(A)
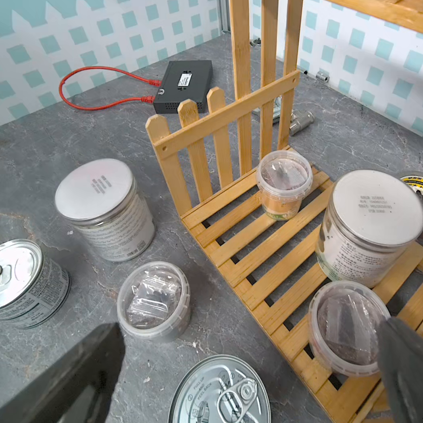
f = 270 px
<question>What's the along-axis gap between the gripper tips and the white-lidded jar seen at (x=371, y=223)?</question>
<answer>I'd say 14.9 cm.</answer>
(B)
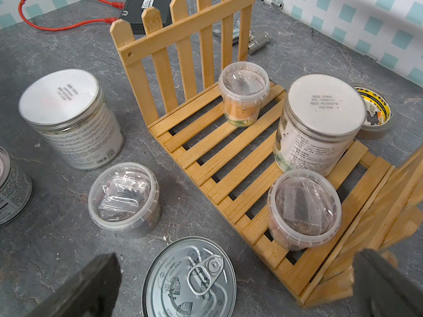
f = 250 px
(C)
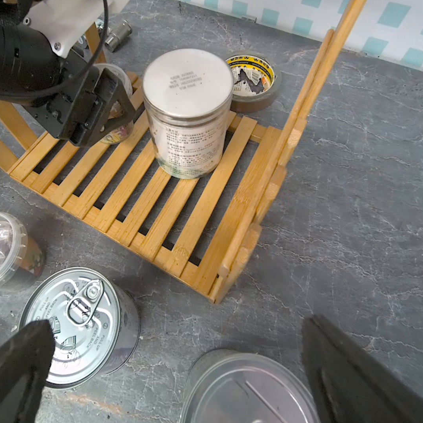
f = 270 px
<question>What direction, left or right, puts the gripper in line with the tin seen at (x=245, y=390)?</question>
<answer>right</answer>
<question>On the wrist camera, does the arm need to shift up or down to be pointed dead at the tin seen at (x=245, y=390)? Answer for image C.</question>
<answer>Down, as the camera sees it.</answer>
